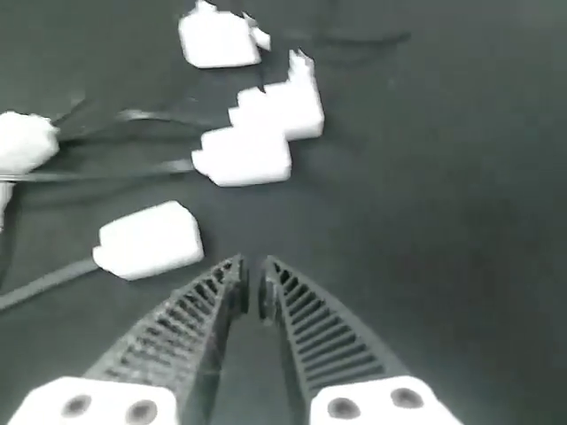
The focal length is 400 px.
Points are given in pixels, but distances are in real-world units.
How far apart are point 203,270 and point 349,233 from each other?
90 mm

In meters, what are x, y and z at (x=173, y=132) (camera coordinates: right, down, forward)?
(-0.071, -0.050, 0.273)

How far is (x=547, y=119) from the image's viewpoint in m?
0.274

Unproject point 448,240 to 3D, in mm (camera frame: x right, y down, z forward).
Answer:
(102, 21, 241)

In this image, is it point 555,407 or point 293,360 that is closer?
point 293,360

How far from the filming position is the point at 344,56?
0.297 m

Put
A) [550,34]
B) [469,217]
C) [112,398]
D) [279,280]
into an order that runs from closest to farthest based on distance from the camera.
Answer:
1. [112,398]
2. [279,280]
3. [469,217]
4. [550,34]

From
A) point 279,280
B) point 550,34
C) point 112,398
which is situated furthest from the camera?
point 550,34

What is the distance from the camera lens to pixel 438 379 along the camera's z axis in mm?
212

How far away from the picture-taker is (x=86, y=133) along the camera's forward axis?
273 mm

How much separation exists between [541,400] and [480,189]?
0.398ft

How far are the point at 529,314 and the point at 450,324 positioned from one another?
1.76 inches

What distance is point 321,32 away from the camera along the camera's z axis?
1.004 ft

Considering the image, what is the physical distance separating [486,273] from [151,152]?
22.0 cm

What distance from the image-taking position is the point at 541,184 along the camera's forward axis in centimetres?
25.5

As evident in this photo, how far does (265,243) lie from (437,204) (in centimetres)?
10.9

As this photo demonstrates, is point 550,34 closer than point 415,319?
No

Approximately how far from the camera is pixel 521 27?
1.007 feet

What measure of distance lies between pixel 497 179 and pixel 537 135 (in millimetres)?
46

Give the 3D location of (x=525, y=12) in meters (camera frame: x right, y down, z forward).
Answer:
(0.193, -0.150, 0.313)

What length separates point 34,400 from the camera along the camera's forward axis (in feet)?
0.236

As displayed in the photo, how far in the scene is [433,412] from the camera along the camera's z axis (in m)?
0.073

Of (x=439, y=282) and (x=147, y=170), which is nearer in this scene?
(x=439, y=282)
